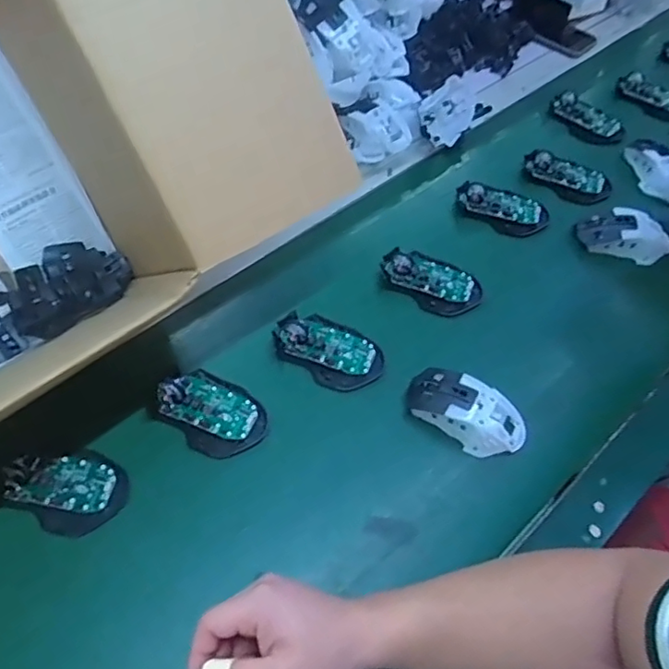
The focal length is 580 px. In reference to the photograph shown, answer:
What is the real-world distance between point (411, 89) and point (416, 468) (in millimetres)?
535

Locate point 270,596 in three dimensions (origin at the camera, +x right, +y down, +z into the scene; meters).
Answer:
(-0.044, 0.181, 0.398)

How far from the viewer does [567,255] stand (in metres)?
0.715

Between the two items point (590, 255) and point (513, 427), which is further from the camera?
point (590, 255)

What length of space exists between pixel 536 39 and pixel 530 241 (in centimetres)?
42.9

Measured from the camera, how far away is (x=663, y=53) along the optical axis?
0.968 m

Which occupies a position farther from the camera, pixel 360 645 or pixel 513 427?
pixel 513 427

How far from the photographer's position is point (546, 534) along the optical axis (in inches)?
20.44

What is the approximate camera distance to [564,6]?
98.1cm

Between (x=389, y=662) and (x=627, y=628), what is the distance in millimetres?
166

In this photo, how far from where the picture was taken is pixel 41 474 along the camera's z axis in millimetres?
506

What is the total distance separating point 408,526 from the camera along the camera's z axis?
0.509 metres

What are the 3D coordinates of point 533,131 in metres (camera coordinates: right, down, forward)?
(0.300, -0.306, 0.900)

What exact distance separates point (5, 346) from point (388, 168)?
504 millimetres

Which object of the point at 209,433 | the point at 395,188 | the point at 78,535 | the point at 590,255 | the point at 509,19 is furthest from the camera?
the point at 509,19

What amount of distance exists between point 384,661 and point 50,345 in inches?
16.72

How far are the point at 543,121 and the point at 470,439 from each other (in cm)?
56.5

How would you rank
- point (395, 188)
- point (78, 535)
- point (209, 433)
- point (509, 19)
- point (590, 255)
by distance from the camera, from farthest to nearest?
1. point (509, 19)
2. point (395, 188)
3. point (590, 255)
4. point (209, 433)
5. point (78, 535)

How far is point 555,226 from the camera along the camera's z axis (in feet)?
2.354

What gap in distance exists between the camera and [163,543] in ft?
1.575

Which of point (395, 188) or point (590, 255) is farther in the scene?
point (395, 188)

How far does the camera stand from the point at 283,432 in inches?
21.81

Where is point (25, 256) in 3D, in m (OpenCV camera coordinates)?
(-0.305, -0.077, 0.567)
